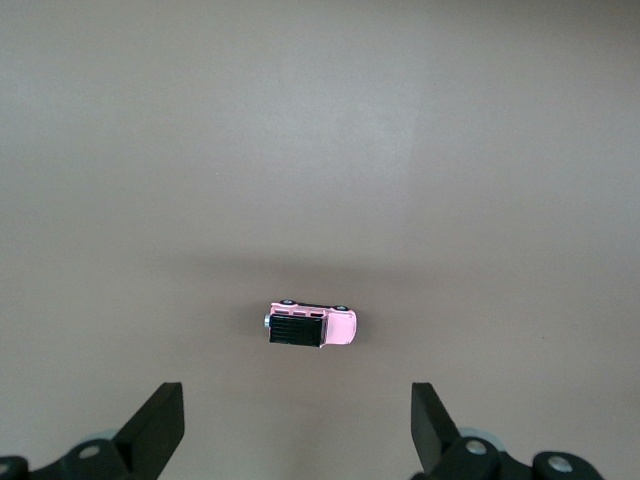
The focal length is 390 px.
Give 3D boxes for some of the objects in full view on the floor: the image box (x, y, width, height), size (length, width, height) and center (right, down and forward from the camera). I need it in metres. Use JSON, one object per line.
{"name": "pink toy car", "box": [264, 299, 93, 48], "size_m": [0.126, 0.055, 0.051], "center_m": [-0.012, 0.118, 0.561]}

